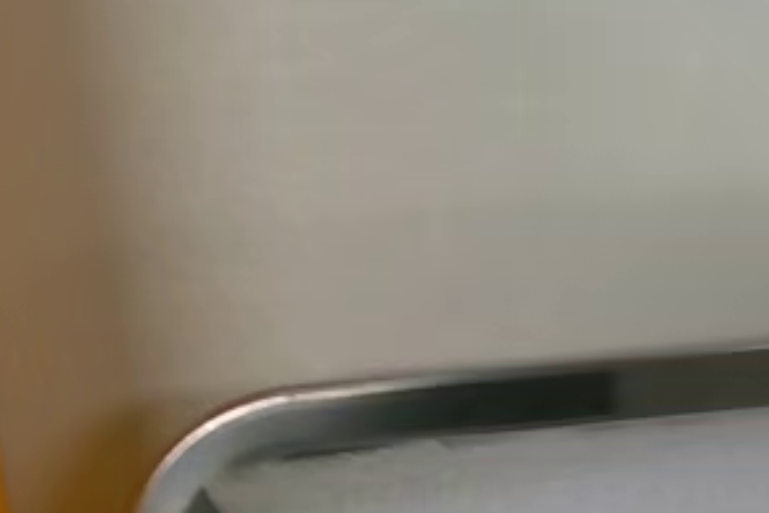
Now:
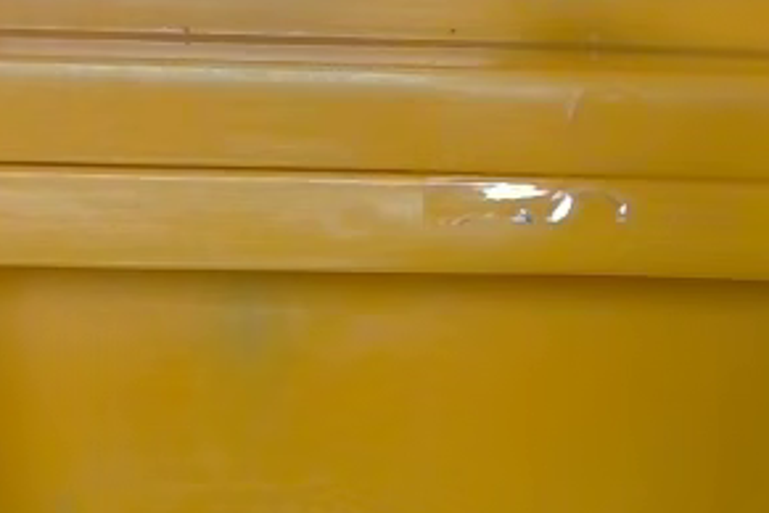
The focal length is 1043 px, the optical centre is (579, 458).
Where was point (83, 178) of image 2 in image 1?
out of view
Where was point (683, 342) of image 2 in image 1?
out of view
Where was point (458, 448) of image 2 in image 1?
out of view
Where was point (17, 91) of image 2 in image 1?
out of view
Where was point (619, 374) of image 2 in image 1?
out of view
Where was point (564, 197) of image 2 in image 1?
out of view
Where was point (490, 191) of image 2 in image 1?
out of view
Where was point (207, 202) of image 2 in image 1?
out of view
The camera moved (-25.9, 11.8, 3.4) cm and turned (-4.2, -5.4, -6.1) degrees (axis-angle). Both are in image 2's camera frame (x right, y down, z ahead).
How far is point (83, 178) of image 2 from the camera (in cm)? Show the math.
Match in image 1: out of view, so can't triangulate
Estimated depth ≈ 15.5 cm
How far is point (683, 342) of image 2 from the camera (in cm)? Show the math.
Match in image 1: out of view, so can't triangulate
Estimated depth ≈ 23.0 cm
